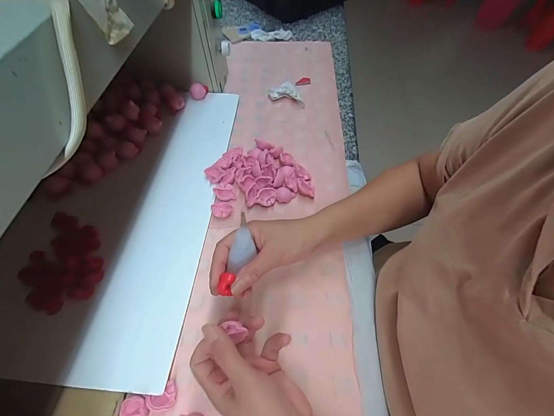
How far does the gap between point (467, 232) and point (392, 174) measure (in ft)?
0.546

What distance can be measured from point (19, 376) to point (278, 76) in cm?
67.2

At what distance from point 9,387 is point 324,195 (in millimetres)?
446

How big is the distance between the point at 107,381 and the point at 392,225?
15.52 inches

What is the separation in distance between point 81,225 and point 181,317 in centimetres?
20.2

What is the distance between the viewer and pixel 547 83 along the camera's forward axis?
193 mm

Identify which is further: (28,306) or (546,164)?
(28,306)

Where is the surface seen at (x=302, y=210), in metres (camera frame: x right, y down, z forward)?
(0.040, 0.004, 0.414)

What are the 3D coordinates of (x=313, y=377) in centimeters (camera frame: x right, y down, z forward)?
(4.1, 19.1, 29.5)

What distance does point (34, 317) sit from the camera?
31.7 centimetres

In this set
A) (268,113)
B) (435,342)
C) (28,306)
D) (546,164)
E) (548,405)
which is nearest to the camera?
(548,405)

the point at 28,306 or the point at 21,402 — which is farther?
the point at 28,306

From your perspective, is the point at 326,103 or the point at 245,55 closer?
the point at 326,103

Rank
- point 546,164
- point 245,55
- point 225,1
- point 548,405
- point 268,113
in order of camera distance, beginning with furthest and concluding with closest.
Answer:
point 225,1, point 245,55, point 268,113, point 546,164, point 548,405

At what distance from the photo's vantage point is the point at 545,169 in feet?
0.595

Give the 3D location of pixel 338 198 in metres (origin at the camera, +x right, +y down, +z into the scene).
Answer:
(0.100, -0.016, 0.422)

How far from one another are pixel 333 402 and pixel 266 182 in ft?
0.984

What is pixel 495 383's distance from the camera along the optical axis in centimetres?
17.3

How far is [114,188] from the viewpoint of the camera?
0.425m

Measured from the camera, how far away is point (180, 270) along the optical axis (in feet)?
1.274

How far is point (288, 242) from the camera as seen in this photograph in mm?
290

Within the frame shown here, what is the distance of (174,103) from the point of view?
513 millimetres

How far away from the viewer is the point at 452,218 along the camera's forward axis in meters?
0.247
